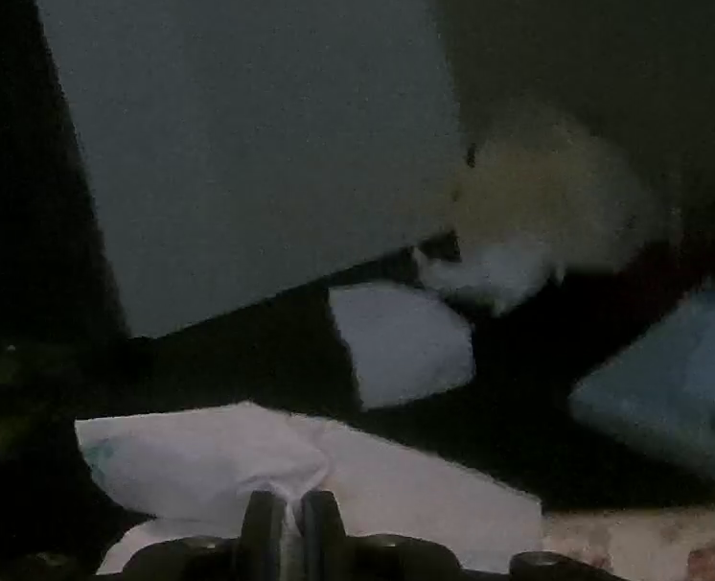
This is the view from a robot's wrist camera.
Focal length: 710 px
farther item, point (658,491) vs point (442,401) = point (442,401)
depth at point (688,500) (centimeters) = 27.2
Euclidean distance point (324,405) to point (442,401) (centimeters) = 6.9
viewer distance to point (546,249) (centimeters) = 51.3
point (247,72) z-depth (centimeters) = 87.3
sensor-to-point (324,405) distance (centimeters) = 41.7
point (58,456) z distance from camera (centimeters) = 40.0
